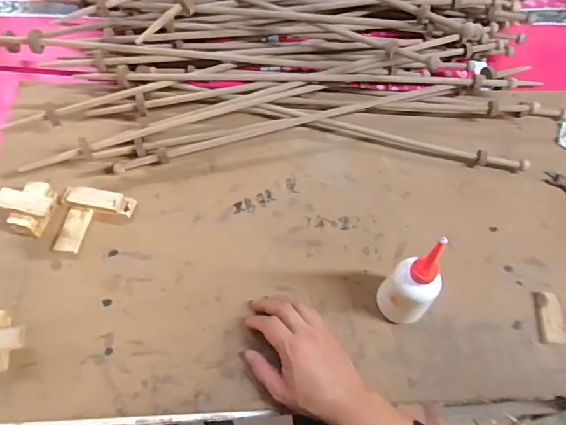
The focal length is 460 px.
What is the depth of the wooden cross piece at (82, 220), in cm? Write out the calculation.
Endpoints: (62, 202), (137, 202)
Real size ≈ 10.2 cm
Size in pixels = 137 − 62 = 75 px
Depth = focal length × real size ÷ size in pixels = 460 × 10.2 ÷ 75 = 62.6 cm
